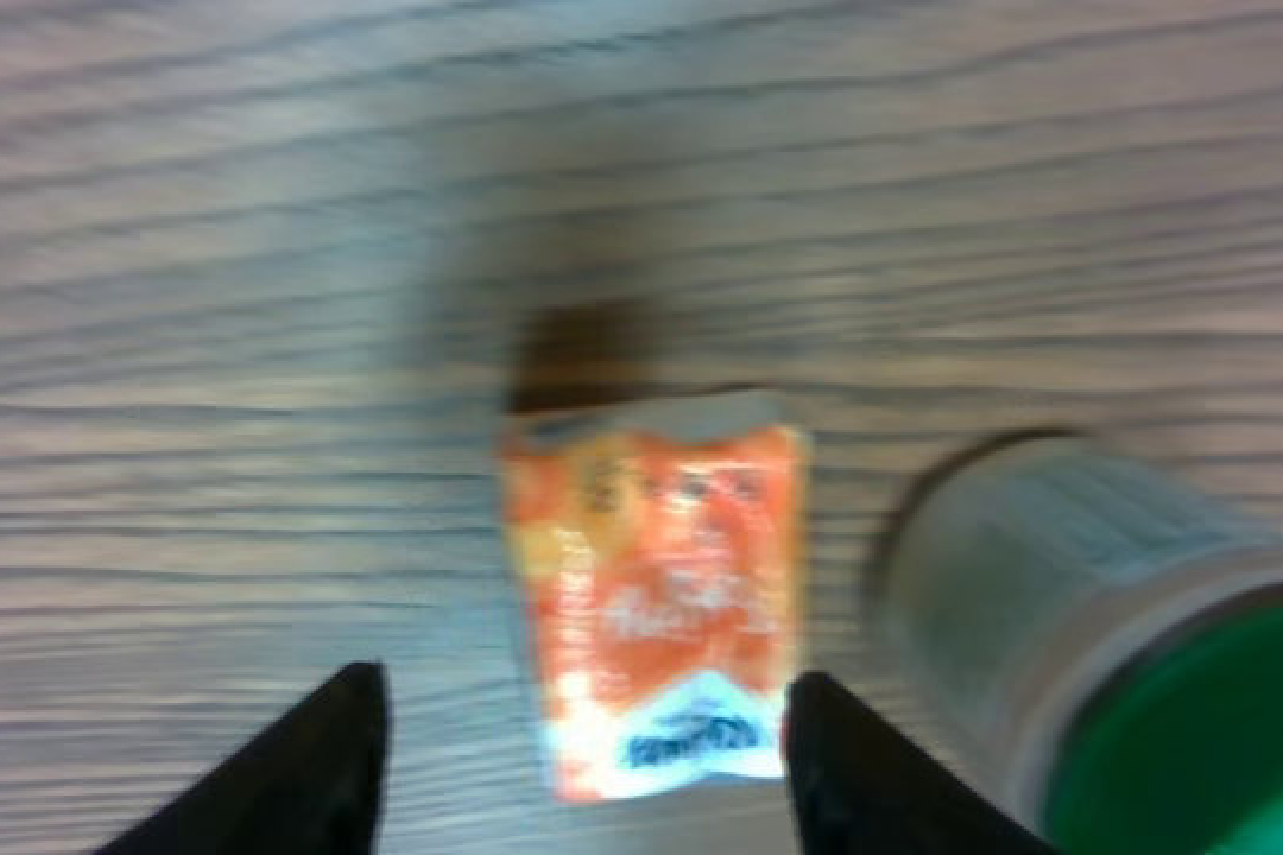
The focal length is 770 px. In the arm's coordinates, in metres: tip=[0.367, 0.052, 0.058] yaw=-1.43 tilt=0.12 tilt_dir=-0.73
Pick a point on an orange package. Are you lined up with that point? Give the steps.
Orange package: pixel (656, 483)
Spot straight below the gripper: (572, 578)
Error right in the picture ≈ 0.013 m
Error up in the picture ≈ 0.016 m
Picture right, in the arm's axes = (cos(yaw), sin(yaw)) = (cos(-1.43), sin(-1.43)) = (0.140, -0.990)
Picture up, in the arm's axes = (-sin(yaw), cos(yaw)) = (0.990, 0.140)
Move = error right · picture right + error up · picture up = 0.013 · (0.140, -0.990) + 0.016 · (0.990, 0.140) = (0.018, -0.011) m
Target = tip + move = (0.367, 0.052) + (0.018, -0.011) = (0.385, 0.041) m
Length of the move = √(0.018² + (-0.011)²) = 0.021 m
Lined up (within 0.02 m)? 0.021 ≥ 0.02, so no
